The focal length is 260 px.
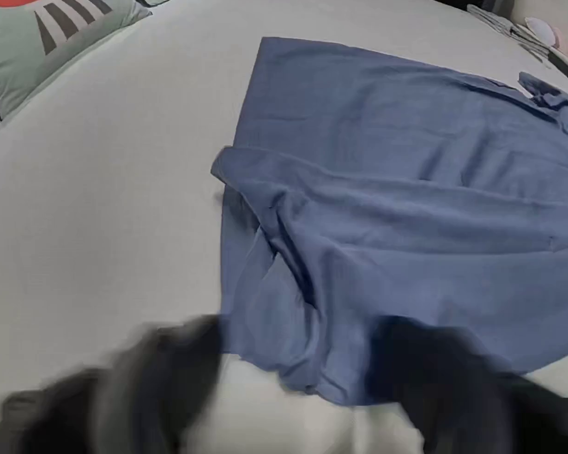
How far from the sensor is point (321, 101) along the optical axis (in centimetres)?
21.5

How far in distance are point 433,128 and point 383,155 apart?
0.07 metres

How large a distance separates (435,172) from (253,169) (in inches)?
5.20

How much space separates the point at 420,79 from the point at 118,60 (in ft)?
1.39

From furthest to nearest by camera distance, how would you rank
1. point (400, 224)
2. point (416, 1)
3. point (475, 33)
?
point (416, 1) > point (475, 33) > point (400, 224)

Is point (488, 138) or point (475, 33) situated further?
point (475, 33)

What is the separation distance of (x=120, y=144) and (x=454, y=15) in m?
1.04

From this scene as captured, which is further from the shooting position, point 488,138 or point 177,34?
point 177,34

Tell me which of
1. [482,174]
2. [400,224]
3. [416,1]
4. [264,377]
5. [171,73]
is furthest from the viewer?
[416,1]

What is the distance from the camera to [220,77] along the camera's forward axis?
9.49 inches

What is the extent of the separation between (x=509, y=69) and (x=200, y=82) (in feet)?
1.88

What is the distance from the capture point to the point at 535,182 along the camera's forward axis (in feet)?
0.55

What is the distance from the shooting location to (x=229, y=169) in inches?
6.58

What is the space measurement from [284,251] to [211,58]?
0.856ft

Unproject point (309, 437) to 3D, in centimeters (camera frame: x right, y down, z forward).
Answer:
(0.9, 10.0, 9.9)

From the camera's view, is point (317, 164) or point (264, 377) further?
point (317, 164)

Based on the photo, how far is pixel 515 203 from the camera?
0.501ft

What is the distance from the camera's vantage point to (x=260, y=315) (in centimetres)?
13.4

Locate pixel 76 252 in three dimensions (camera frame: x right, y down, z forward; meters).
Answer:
(-0.145, 0.021, 0.147)

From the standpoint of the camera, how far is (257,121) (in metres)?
0.20

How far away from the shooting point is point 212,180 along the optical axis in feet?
0.57

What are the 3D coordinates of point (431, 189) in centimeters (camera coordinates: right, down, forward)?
(10.0, -2.4, 15.8)

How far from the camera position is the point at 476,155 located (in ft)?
0.59
